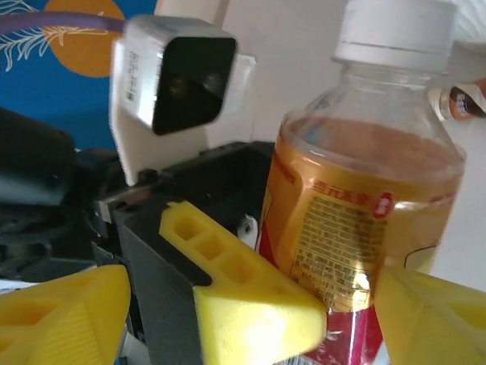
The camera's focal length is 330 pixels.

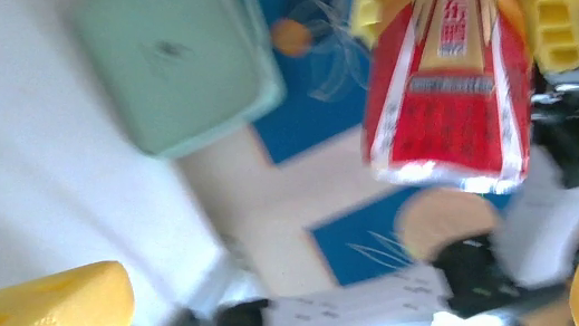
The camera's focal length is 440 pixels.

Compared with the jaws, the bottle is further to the right in the image.
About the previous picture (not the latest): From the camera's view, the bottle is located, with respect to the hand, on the right.
